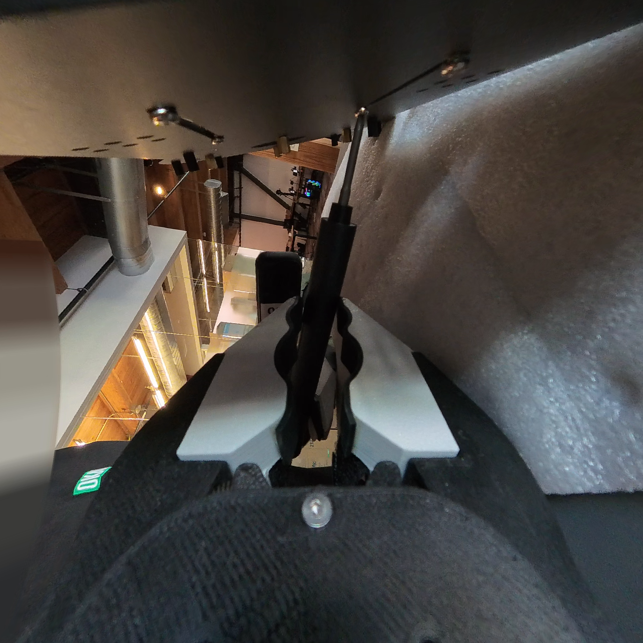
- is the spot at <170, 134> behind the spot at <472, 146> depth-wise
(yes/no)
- no
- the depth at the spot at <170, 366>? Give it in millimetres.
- Depth: 4385 mm.
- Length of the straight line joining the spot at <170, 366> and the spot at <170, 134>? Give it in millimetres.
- Approximately 5003 mm.
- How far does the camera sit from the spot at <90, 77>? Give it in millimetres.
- Its depth is about 33 mm.
